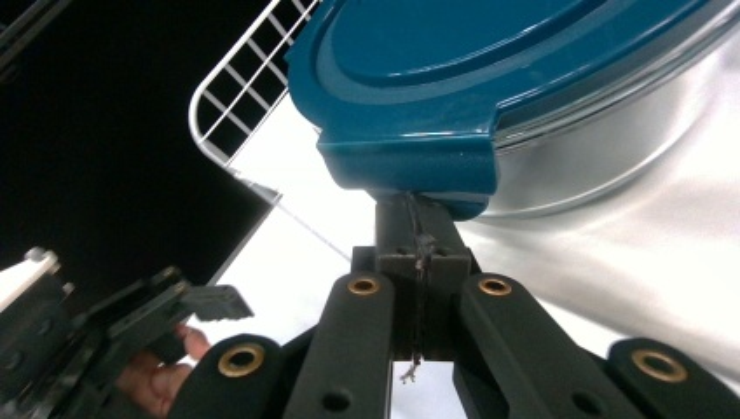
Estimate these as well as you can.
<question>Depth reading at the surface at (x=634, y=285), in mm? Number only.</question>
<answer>268</answer>
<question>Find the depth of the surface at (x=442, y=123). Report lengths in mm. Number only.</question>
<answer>89</answer>
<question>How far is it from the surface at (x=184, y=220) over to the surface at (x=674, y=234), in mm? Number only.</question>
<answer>989</answer>
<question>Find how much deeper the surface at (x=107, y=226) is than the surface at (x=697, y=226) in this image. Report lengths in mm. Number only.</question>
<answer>592</answer>
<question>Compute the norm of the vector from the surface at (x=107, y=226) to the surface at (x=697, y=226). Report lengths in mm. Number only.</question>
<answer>1022</answer>
